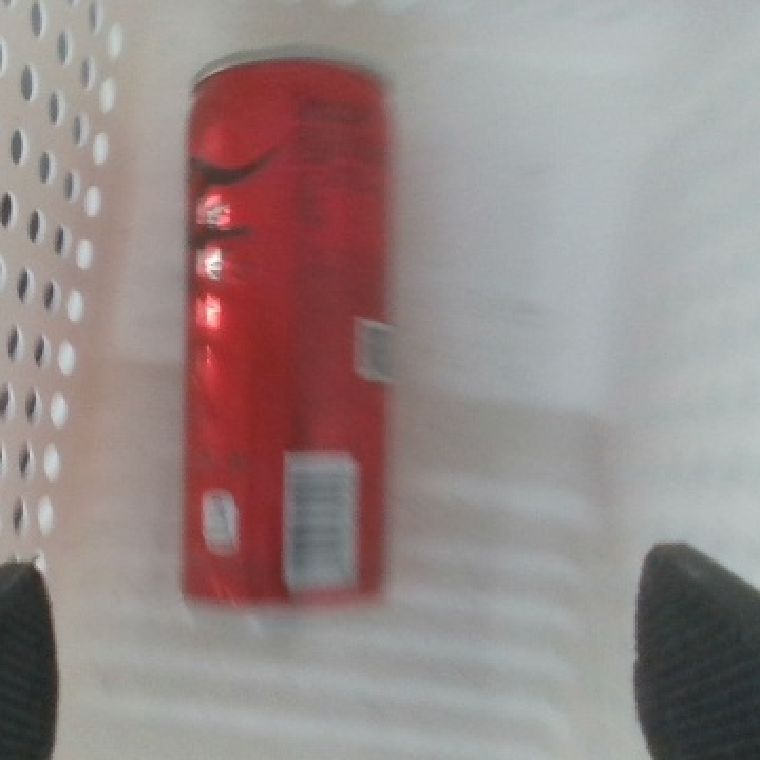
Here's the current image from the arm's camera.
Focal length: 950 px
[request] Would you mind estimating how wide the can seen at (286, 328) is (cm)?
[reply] approx. 4.7 centimetres
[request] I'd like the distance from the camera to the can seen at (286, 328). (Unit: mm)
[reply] approx. 235 millimetres
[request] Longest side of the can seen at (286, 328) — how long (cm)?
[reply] approx. 13.3 centimetres
